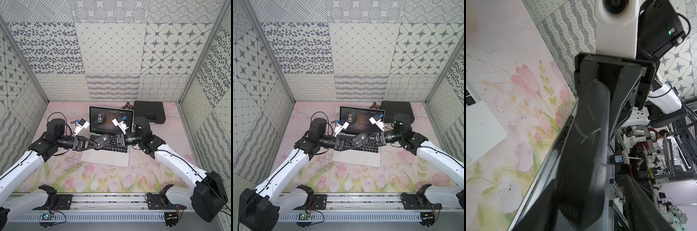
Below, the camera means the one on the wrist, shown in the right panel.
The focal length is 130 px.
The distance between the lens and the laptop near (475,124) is twenty-seven centimetres.
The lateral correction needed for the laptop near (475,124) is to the left.
